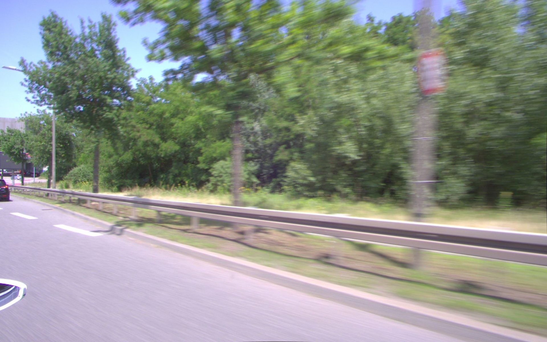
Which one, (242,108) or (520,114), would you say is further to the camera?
(520,114)

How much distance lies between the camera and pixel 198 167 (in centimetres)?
2351

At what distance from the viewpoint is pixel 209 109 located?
22.2ft

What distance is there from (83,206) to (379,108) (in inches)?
538

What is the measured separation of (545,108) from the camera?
713 cm

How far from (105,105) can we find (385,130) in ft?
42.2

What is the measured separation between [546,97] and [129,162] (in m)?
28.7

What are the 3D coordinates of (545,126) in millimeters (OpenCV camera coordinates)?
(8845, -1536, 9099)

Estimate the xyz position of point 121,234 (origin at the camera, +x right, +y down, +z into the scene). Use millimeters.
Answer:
(-4174, 1532, 7652)

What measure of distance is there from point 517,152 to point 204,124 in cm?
1803

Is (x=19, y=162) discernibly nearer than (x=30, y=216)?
No

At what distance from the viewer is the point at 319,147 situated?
14.4 meters

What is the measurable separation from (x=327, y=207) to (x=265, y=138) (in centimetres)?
993

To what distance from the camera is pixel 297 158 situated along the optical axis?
14593 millimetres

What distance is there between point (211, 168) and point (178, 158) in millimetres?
4257

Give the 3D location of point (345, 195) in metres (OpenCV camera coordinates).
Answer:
(3.09, 0.80, 12.10)

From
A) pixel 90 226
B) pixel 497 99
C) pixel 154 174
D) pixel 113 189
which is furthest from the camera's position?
pixel 154 174

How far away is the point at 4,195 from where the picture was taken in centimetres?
1927

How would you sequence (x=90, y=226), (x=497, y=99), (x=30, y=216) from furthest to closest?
(x=30, y=216)
(x=90, y=226)
(x=497, y=99)

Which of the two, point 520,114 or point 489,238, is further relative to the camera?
point 520,114

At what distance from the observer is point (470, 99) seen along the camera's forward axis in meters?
7.95

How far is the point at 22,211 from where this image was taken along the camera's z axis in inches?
522

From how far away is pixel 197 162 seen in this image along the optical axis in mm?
23961
